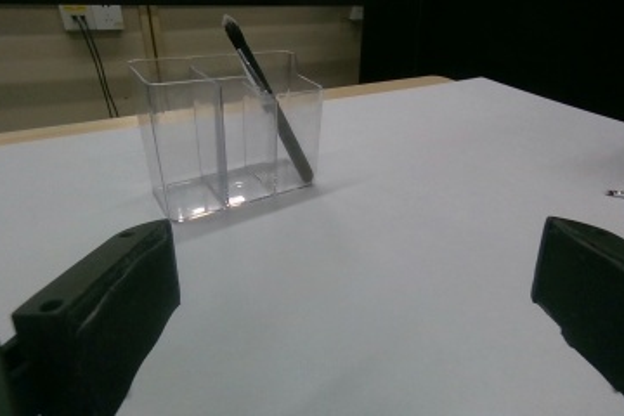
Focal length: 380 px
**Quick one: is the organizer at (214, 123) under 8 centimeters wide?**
no

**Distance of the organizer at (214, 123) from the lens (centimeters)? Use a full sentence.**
The organizer at (214, 123) has a depth from the camera of 24.8 centimeters.

